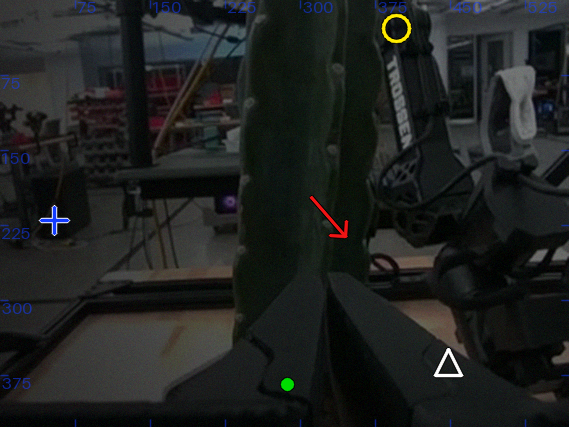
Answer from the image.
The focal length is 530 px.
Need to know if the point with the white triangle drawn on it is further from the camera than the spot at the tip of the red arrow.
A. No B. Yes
A
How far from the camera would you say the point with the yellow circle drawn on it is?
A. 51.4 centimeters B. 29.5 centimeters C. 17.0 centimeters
A
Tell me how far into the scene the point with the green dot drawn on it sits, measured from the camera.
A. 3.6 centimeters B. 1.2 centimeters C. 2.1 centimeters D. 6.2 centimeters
D
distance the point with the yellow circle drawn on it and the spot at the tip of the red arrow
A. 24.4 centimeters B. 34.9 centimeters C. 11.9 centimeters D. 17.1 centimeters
B
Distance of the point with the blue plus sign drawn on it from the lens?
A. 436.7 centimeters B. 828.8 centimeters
A
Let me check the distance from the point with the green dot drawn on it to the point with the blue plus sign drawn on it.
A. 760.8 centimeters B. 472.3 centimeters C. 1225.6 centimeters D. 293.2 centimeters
B
